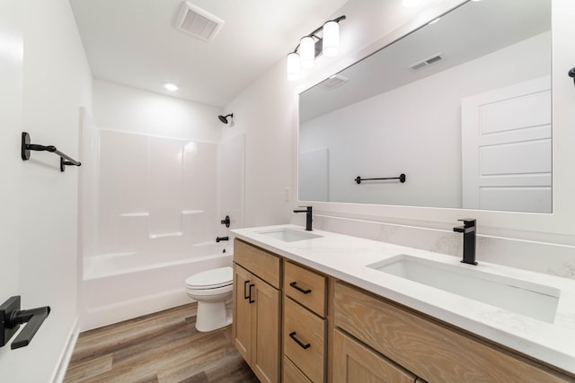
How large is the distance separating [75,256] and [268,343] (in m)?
1.70

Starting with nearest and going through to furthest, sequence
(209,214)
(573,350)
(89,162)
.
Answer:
(573,350), (89,162), (209,214)

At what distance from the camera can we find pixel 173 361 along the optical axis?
1.55 metres

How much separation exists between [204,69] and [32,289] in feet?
6.89

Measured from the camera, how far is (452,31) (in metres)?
1.04

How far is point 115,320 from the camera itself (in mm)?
2043

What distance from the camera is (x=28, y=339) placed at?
42 centimetres

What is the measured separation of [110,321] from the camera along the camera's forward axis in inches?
79.5

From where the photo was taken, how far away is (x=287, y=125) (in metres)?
1.96

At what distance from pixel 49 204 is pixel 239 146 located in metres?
1.75

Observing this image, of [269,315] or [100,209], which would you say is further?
[100,209]

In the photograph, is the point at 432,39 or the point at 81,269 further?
the point at 81,269

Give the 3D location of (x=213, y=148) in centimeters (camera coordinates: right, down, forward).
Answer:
(-106, -62, 322)

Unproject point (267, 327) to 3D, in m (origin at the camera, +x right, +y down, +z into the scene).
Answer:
(-0.11, 0.72, 1.19)

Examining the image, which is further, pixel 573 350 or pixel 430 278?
pixel 430 278

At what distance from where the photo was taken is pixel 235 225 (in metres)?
2.79

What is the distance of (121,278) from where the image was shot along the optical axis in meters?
2.10

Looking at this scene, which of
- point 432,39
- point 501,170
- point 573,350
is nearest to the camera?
point 573,350

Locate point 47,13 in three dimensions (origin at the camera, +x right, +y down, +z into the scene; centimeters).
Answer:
(-121, -89, 113)

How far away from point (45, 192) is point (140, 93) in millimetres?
2039

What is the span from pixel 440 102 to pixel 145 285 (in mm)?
2772

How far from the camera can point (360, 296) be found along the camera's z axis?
73 cm

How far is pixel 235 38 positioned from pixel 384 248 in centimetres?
188
